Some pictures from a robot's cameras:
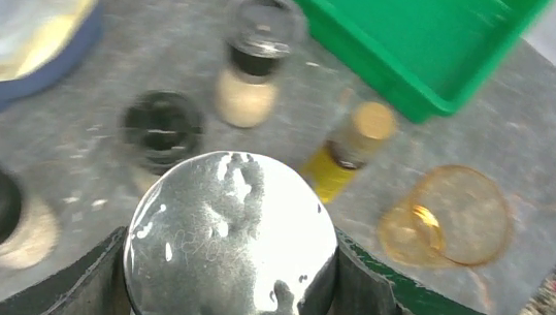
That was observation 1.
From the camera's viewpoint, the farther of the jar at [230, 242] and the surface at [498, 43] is the surface at [498, 43].
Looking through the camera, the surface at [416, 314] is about 7.8cm away.
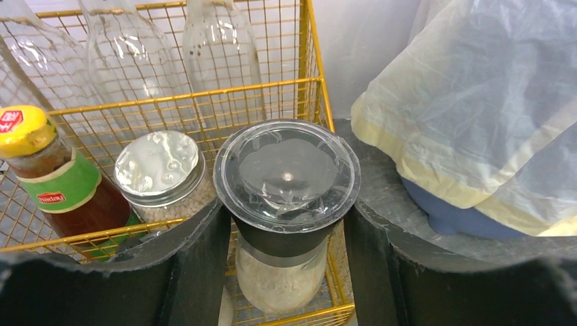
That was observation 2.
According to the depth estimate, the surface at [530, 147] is 20.0cm from the camera.
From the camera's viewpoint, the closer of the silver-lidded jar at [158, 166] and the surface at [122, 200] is the silver-lidded jar at [158, 166].
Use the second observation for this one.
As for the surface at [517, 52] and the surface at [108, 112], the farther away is the surface at [108, 112].
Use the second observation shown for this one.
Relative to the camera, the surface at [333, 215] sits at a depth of 11.3cm.
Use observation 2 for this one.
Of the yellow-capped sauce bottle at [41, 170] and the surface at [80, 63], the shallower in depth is the yellow-capped sauce bottle at [41, 170].
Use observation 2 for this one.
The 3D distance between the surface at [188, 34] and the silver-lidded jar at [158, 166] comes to 9.2cm.
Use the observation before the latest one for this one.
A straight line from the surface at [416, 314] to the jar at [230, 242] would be 5.6cm long.
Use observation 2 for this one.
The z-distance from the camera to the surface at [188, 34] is 19.8cm.
